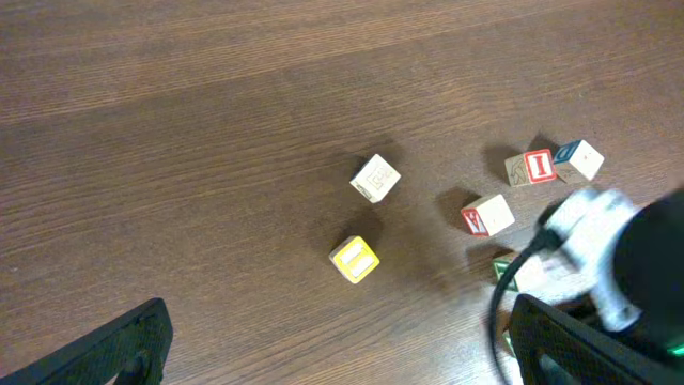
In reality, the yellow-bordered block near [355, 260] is 31 mm wide.
